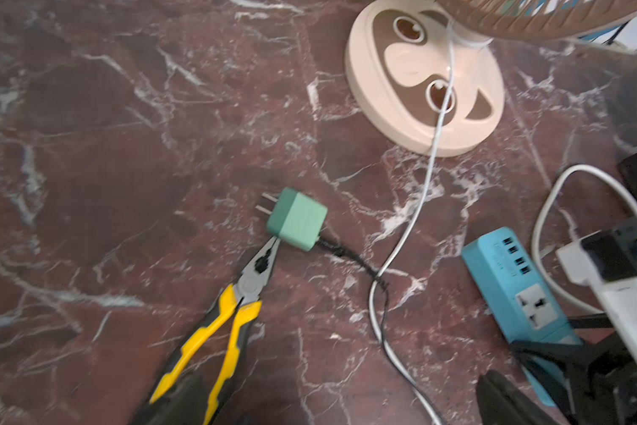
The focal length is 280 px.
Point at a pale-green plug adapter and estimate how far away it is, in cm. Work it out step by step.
Location: (297, 214)
Endpoints: (274, 207), (320, 231)
Apparent span = √((320 - 274)² + (231 - 207)²) = 52 px
Actual span ≈ 4.6 cm
Depth = focal length × actual span / apparent span = 280 × 4.6 / 52 = 24.8 cm
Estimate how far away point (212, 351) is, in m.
0.235
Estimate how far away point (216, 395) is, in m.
0.214
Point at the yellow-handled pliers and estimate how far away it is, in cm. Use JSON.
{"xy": [238, 299], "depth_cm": 23.6}
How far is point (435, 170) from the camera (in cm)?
34.5
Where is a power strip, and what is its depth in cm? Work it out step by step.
Location: (517, 295)
Endpoints: (492, 313), (544, 281)
Apparent span = √((544 - 492)² + (313 - 281)²) = 61 px
Actual span ≈ 6.3 cm
Depth = focal length × actual span / apparent span = 280 × 6.3 / 61 = 28.9 cm
